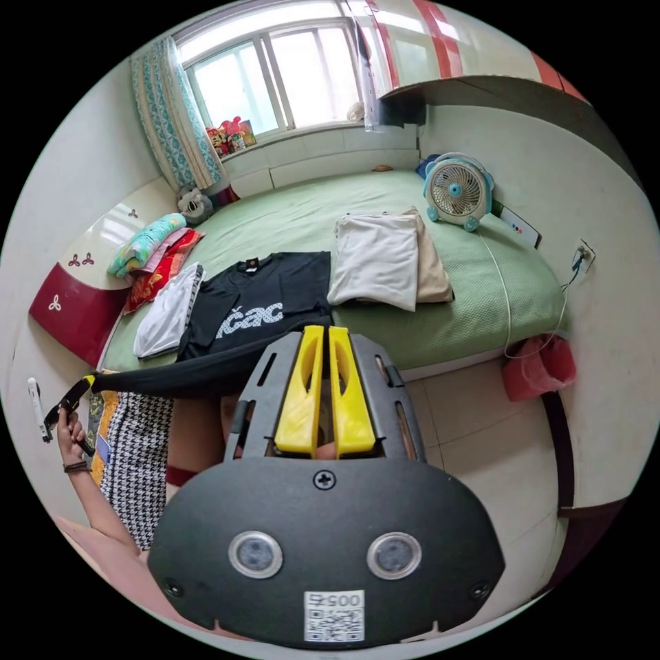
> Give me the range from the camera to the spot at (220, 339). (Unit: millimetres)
Measured from the camera, the spot at (220, 339) is 623 mm away.
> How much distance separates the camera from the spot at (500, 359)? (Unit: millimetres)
The spot at (500, 359) has a depth from the camera of 948 mm.
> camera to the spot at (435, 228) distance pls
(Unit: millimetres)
The z-distance from the camera to the spot at (435, 228) is 757 mm.
